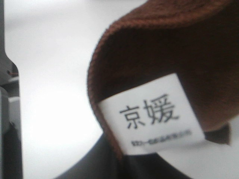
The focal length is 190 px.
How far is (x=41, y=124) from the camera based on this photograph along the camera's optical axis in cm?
26.7

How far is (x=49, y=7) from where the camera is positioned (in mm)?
324

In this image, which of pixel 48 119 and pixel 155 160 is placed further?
pixel 48 119

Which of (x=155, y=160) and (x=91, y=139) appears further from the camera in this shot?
(x=91, y=139)

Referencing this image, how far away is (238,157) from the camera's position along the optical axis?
257mm

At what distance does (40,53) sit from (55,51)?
0.076ft

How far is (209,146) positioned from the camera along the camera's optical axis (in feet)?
0.841

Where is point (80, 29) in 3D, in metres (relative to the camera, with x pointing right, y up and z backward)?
(-0.064, 0.088, -0.308)

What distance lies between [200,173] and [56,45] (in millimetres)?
280

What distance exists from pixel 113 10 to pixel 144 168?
289 millimetres

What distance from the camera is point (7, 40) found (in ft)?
0.995

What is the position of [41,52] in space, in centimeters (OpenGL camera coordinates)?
(-12.4, 4.9, -30.1)

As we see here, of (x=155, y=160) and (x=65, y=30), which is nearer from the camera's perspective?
(x=155, y=160)

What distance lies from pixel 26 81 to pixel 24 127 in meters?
0.069

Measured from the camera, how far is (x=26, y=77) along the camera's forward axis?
0.953ft

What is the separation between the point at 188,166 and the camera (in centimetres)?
24.9

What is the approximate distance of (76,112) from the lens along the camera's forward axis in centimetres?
26.8

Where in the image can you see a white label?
(151,113)
